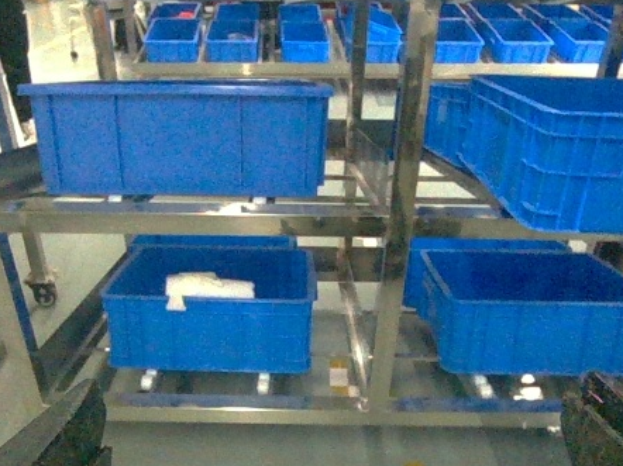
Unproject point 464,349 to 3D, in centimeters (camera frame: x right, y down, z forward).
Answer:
(30.8, 23.8, 115.5)

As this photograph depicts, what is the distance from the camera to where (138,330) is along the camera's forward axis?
1.121 m

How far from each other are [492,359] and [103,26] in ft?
3.805

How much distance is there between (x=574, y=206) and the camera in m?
0.770

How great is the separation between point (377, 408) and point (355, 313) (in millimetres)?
436

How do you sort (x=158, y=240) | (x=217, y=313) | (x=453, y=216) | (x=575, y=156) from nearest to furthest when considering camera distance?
(x=575, y=156)
(x=453, y=216)
(x=217, y=313)
(x=158, y=240)

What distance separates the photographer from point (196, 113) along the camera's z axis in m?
0.870

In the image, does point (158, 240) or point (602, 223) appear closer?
point (602, 223)

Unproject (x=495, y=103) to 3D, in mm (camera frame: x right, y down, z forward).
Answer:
(298, -210, 946)

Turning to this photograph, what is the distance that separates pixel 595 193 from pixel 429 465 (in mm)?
796

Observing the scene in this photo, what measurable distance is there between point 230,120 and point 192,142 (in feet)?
0.232

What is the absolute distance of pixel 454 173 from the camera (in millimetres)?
1219

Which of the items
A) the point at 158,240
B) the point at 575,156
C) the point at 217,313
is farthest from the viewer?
the point at 158,240

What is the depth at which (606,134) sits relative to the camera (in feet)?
2.377

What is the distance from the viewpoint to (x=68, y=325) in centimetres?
125.9

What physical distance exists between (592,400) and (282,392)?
1100mm

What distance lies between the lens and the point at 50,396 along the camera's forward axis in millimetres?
1079

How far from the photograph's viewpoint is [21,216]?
86.9 centimetres

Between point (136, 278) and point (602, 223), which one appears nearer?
point (602, 223)

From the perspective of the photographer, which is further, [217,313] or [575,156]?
[217,313]

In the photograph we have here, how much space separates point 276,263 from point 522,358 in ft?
1.929

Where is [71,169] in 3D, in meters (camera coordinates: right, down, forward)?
(-0.384, -0.101, 0.902)

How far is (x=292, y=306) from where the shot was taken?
1.102 m
